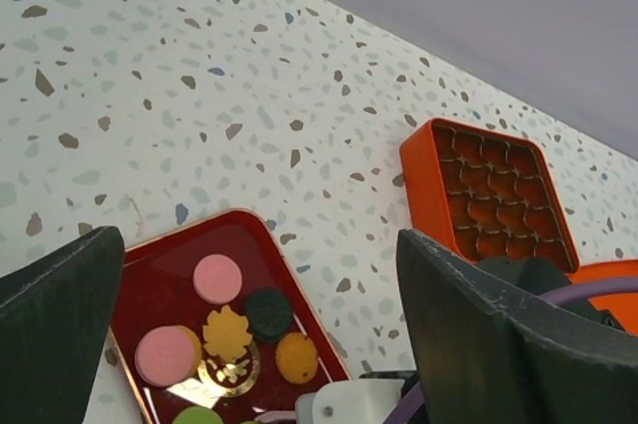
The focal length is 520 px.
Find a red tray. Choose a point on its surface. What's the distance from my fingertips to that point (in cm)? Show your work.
Where the fingertips would meet: at (258, 240), depth ≈ 14.8 cm
Red tray: at (159, 296), depth ≈ 43.8 cm
Forward = object depth − fingertip depth = 43.8 − 14.8 = 29.0 cm
Right of the fingertips ≈ -10.0 cm
Down from the fingertips ≈ 9.5 cm
Straight-line distance = √(forward² + right² + down²) = √(29.0² + (-10.0)² + 9.5²) = 32.1 cm
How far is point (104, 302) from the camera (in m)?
0.133
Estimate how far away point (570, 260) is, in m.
0.596
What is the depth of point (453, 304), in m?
0.100
